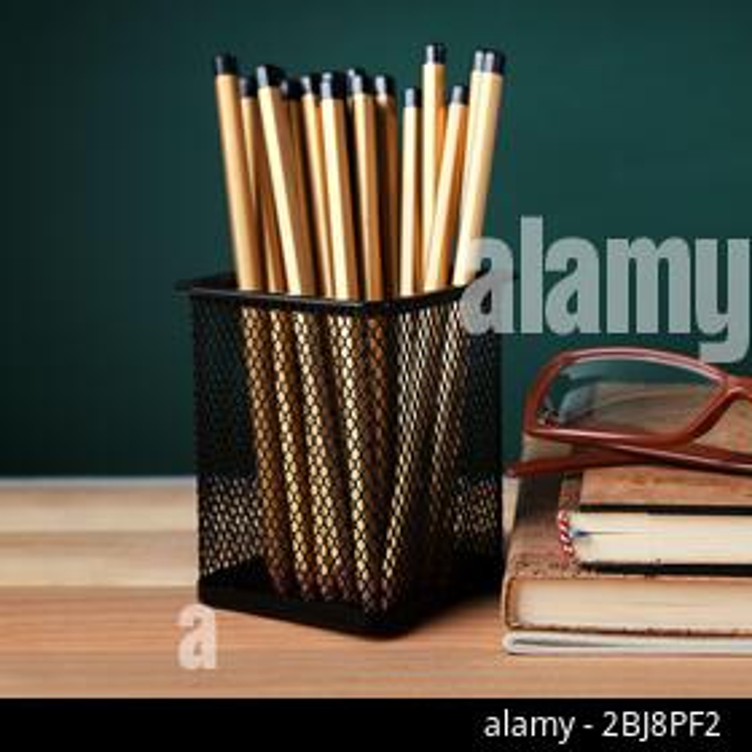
the black mesh pencil holder - width (inches): 4
length of the pencil @ <253, 318> (inches): 7
